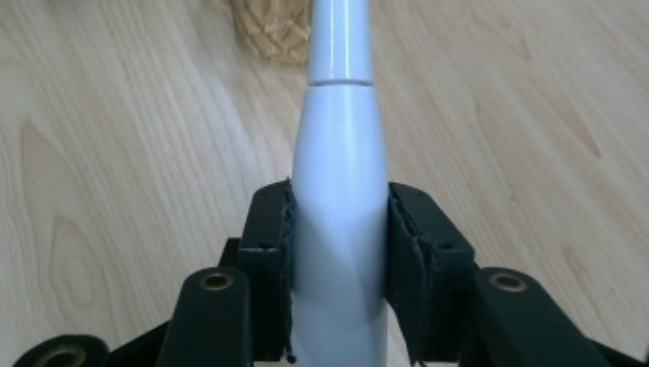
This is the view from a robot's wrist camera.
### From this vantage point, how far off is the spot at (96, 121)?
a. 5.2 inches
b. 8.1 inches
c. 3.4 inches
b

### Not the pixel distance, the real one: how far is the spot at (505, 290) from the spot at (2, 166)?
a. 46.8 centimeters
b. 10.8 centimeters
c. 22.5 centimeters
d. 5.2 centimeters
c

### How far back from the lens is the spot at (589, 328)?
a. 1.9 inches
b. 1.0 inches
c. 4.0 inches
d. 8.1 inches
d

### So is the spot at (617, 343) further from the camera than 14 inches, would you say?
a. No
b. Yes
a

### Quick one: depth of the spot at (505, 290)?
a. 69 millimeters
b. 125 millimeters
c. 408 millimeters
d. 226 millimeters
a

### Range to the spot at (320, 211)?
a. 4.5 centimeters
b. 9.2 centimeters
b

